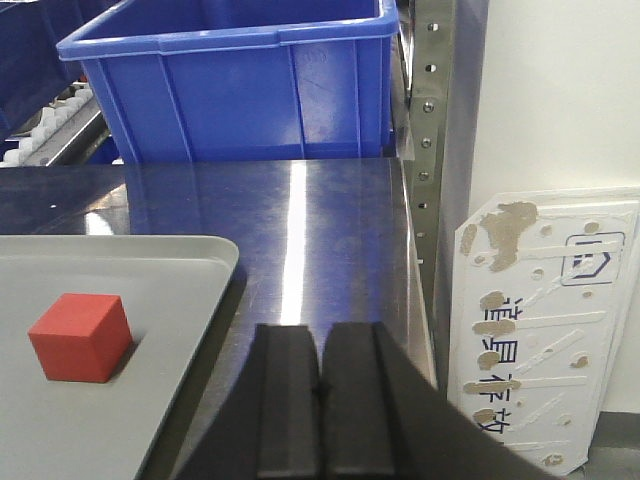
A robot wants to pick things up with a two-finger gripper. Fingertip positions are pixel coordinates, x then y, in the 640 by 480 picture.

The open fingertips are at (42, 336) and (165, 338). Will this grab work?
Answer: Yes

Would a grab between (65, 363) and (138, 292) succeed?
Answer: No

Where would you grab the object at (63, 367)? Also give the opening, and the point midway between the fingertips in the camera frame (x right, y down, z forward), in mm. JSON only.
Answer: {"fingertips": [[22, 397], [156, 323]], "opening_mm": 78, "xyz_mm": [-129, 77, 288]}

